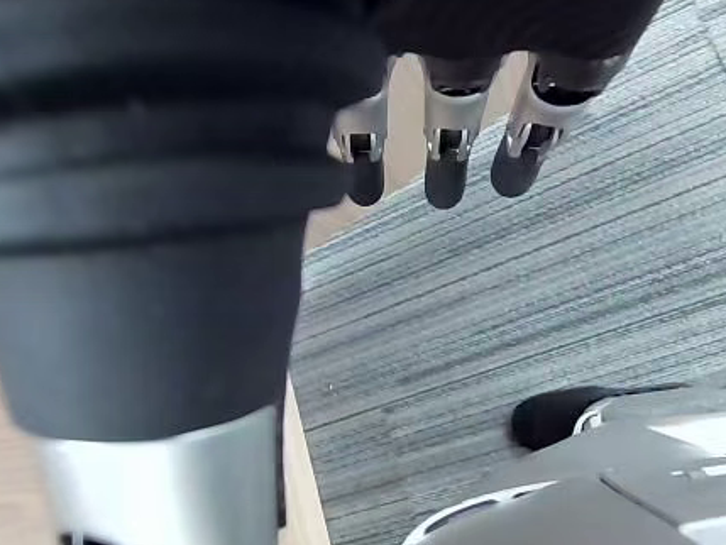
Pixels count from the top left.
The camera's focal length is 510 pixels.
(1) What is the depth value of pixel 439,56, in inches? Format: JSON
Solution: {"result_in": 3}
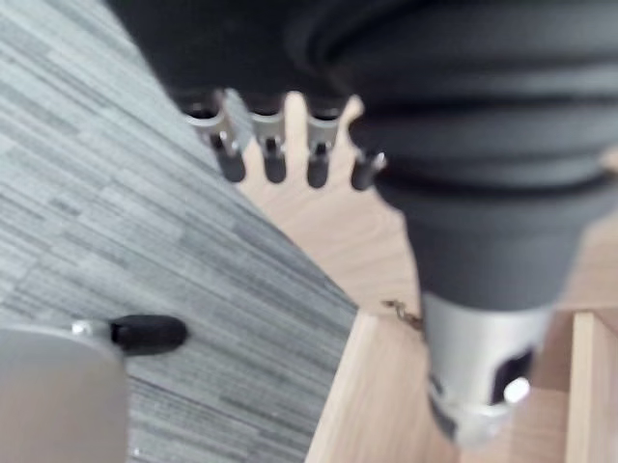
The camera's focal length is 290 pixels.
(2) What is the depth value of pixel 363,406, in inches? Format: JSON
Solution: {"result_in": 24}
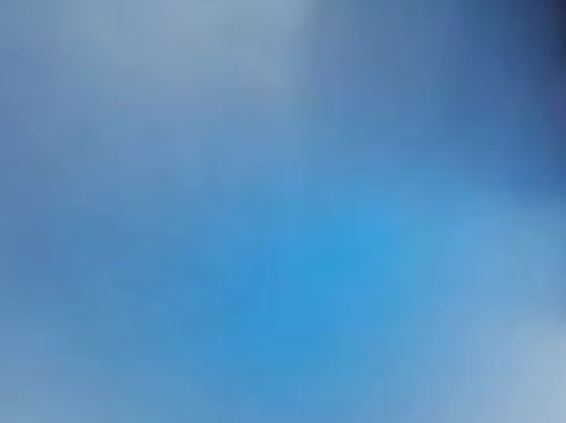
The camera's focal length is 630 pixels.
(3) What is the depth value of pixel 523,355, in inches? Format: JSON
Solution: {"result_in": 3}
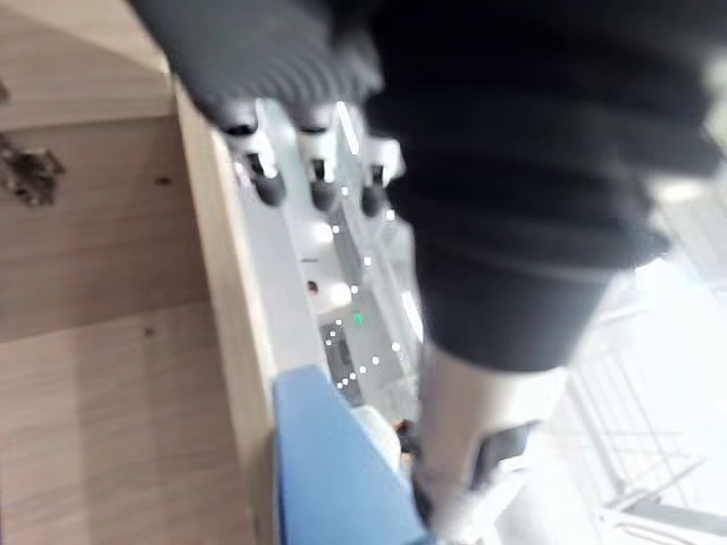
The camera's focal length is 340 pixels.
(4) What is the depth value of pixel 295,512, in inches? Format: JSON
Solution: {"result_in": 4}
